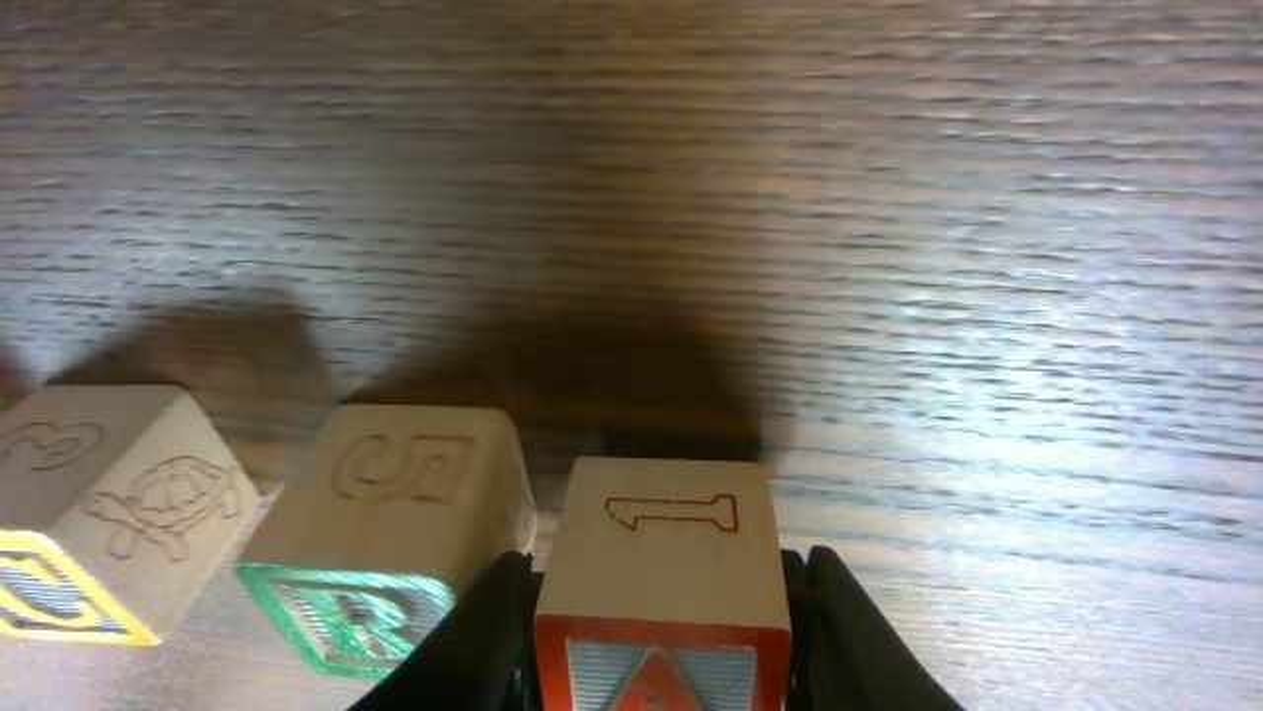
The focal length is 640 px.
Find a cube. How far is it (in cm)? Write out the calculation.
Pixel: (129, 500)
Edges: (129, 388), (129, 644)
Size in pixels = 644 − 388 = 256 px
Real size ≈ 4.1 cm
Distance from the camera = focal length × real size ÷ size in pixels = 640 × 4.1 ÷ 256 = 10.2 cm
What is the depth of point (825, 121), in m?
0.069
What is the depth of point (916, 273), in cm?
7.8
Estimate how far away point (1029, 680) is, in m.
0.133
